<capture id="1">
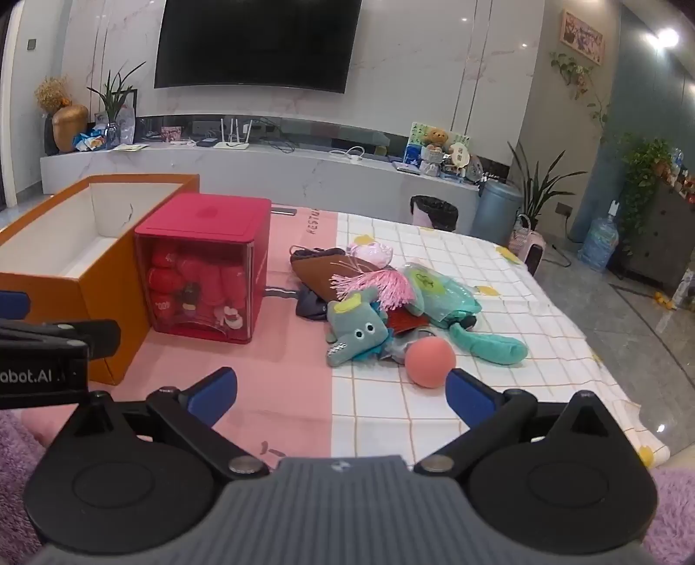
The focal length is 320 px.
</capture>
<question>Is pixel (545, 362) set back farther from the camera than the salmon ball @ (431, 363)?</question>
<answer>Yes</answer>
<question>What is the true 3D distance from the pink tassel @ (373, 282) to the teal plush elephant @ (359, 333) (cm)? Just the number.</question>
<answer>8.3</answer>
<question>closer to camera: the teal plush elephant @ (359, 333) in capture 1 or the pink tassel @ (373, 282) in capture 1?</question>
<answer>teal plush elephant</answer>
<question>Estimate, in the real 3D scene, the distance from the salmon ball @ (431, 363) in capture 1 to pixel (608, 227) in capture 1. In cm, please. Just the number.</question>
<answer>252.1</answer>
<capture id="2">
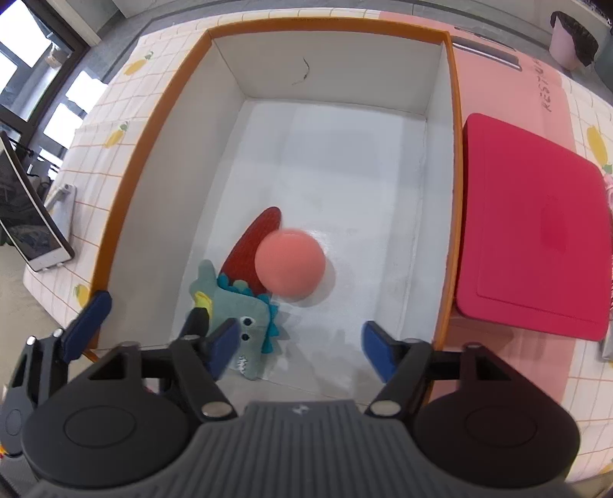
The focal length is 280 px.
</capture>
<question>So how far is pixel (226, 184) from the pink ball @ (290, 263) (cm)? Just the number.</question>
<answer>12.7</answer>
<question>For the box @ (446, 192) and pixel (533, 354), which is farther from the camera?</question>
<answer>pixel (533, 354)</answer>
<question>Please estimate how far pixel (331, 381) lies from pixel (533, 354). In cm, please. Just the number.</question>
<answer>20.7</answer>
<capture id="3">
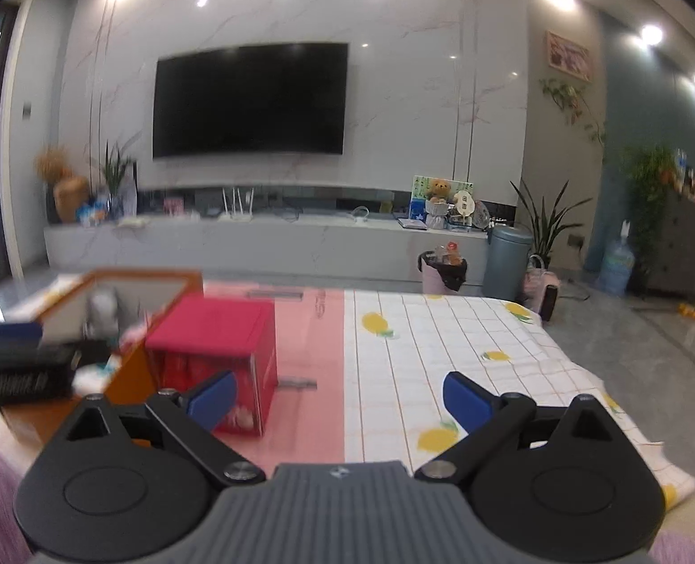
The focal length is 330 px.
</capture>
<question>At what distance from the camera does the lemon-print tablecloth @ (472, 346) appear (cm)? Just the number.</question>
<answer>52.6</answer>
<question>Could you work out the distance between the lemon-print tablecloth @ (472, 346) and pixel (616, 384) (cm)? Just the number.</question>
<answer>110.6</answer>
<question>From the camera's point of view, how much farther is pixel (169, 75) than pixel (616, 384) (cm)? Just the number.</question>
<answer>51.3</answer>
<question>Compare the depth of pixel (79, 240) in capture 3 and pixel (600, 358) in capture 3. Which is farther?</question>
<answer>pixel (79, 240) in capture 3</answer>
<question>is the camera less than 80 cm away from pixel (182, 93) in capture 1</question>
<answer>No</answer>
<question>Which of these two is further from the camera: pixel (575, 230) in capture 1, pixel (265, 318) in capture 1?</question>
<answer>pixel (575, 230) in capture 1</answer>
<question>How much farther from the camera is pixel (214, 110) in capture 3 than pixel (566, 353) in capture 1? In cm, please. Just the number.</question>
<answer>126.5</answer>
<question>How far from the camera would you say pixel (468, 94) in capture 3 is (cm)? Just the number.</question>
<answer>173.3</answer>
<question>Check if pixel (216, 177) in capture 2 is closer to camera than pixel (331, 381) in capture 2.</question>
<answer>No</answer>
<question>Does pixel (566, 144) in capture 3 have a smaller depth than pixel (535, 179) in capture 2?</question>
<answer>No</answer>
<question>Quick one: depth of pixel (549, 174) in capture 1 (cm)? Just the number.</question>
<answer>183.0</answer>
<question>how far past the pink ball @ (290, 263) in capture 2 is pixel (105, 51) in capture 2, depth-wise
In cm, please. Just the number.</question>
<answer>97.5</answer>
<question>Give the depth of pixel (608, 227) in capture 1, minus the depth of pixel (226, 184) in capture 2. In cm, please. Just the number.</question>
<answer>153.2</answer>
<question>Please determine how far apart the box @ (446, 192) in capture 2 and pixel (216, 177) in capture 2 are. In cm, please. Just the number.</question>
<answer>22.5</answer>
